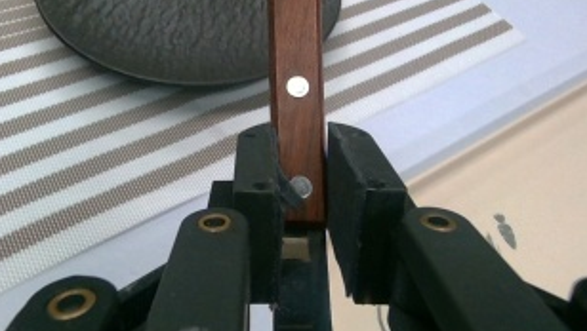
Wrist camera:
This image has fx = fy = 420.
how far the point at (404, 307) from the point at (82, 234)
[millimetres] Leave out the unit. 171
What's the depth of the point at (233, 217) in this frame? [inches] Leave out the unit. 2.9
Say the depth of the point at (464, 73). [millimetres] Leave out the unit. 309
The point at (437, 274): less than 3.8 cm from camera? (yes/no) No.
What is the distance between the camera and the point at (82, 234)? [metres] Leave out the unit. 0.195
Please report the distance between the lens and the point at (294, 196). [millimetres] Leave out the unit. 99
